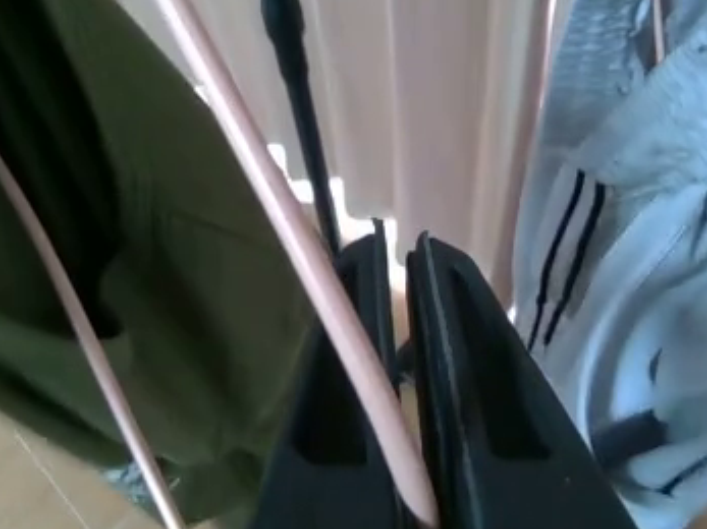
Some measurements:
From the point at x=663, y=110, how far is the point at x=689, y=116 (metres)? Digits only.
0.012
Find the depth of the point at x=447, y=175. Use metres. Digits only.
1.075
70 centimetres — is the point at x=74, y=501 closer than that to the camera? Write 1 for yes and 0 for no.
0
